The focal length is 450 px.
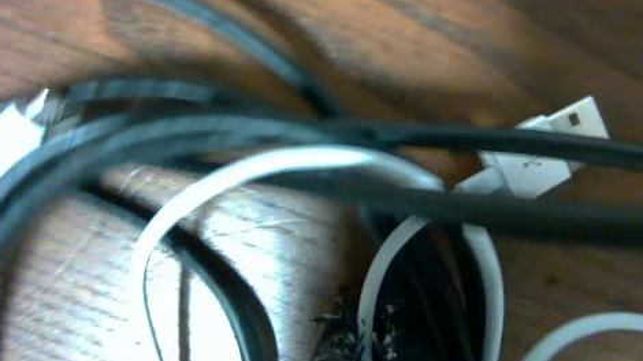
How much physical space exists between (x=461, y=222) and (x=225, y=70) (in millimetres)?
58

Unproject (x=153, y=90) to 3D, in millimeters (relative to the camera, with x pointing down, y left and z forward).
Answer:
(-19, 35, 97)

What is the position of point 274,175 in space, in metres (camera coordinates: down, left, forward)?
(-0.001, 0.009, 0.092)

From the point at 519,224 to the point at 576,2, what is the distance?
47 millimetres

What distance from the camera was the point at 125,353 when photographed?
0.339ft

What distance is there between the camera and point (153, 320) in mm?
102

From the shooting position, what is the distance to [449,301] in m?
0.091

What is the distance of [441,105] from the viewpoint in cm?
9.1

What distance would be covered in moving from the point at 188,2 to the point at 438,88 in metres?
0.055

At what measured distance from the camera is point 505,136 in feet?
0.276

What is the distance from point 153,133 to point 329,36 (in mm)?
41

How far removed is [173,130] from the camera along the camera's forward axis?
9.3 centimetres

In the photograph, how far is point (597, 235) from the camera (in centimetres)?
8.4

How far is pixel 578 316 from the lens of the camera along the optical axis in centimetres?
9.1

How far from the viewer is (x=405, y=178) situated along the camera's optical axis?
0.285 ft

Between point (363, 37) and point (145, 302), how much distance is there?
0.245 feet

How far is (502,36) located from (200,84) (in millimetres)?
63

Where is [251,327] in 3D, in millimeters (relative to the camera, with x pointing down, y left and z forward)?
(32, 15, 99)
